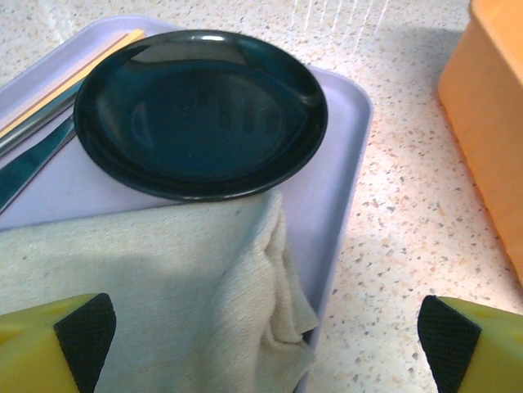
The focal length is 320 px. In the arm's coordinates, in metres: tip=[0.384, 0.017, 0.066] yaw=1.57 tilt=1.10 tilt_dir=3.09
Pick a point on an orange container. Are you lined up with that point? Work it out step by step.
Orange container: pixel (490, 123)
Going straight down, the gripper lands at: (263, 319)
Gap right in the picture ≈ 0.134 m
Gap up in the picture ≈ 0.119 m
Picture right, in the arm's axes = (cos(yaw), sin(yaw)) = (cos(1.57), sin(1.57)) = (0.001, 1.000)
Picture up, in the arm's axes = (-sin(yaw), cos(yaw)) = (-1.000, 0.001)
Move = gap right × picture right + gap up × picture up = 0.134 × (0.001, 1.000) + 0.119 × (-1.000, 0.001) = (-0.119, 0.134) m
Goal = tip + move = (0.384, 0.017) + (-0.119, 0.134) = (0.265, 0.151) m
Length of the move = √((-0.119)² + 0.134²) = 0.179 m
Lined up (within 0.02 m)? 0.179 ≥ 0.02, so no
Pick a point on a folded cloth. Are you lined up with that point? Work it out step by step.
Folded cloth: pixel (146, 286)
Going straight down, the gripper lands at: (263, 319)
Gap right in the picture ≈ -0.045 m
Gap up in the picture ≈ 0.018 m
Picture right, in the arm's axes = (cos(yaw), sin(yaw)) = (cos(1.57), sin(1.57)) = (0.001, 1.000)
Picture up, in the arm's axes = (-sin(yaw), cos(yaw)) = (-1.000, 0.001)
Move = gap right × picture right + gap up × picture up = -0.045 × (0.001, 1.000) + 0.018 × (-1.000, 0.001) = (-0.018, -0.045) m
Goal = tip + move = (0.384, 0.017) + (-0.018, -0.045) = (0.366, -0.028) m
Length of the move = √((-0.018)² + (-0.045)²) = 0.048 m
Lined up (within 0.02 m)? 0.048 ≥ 0.02, so no
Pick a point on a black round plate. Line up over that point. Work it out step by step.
Black round plate: pixel (200, 110)
Going straight down, the gripper lands at: (263, 319)
Gap right in the picture ≈ -0.038 m
Gap up in the picture ≈ 0.132 m
Picture right, in the arm's axes = (cos(yaw), sin(yaw)) = (cos(1.57), sin(1.57)) = (0.001, 1.000)
Picture up, in the arm's axes = (-sin(yaw), cos(yaw)) = (-1.000, 0.001)
Move = gap right × picture right + gap up × picture up = -0.038 × (0.001, 1.000) + 0.132 × (-1.000, 0.001) = (-0.132, -0.038) m
Goal = tip + move = (0.384, 0.017) + (-0.132, -0.038) = (0.252, -0.021) m
Length of the move = √((-0.132)² + (-0.038)²) = 0.137 m
Lined up before the move (within 0.02 m)? 0.137 ≥ 0.02, so no
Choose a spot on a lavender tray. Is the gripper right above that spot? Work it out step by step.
Lavender tray: pixel (343, 164)
Going straight down, the gripper lands at: (263, 319)
Gap right in the picture ≈ 0.053 m
Gap up in the picture ≈ 0.107 m
Picture right, in the arm's axes = (cos(yaw), sin(yaw)) = (cos(1.57), sin(1.57)) = (0.001, 1.000)
Picture up, in the arm's axes = (-sin(yaw), cos(yaw)) = (-1.000, 0.001)
Move = gap right × picture right + gap up × picture up = 0.053 × (0.001, 1.000) + 0.107 × (-1.000, 0.001) = (-0.107, 0.053) m
Goal = tip + move = (0.384, 0.017) + (-0.107, 0.053) = (0.277, 0.070) m
Length of the move = √((-0.107)² + 0.053²) = 0.119 m
Lined up (within 0.02 m)? 0.119 ≥ 0.02, so no
